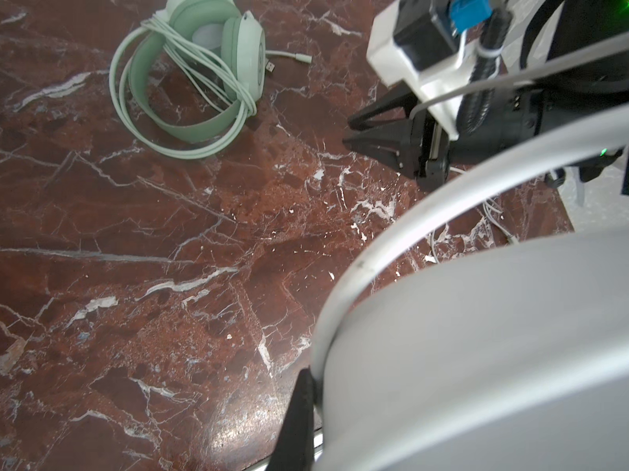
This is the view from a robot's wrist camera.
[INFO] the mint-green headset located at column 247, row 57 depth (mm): 348
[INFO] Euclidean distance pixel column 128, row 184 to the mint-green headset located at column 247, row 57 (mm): 224
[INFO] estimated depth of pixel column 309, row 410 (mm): 75
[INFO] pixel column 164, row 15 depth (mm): 354
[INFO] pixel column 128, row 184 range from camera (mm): 366
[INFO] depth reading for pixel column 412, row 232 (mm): 63
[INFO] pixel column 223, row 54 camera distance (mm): 343
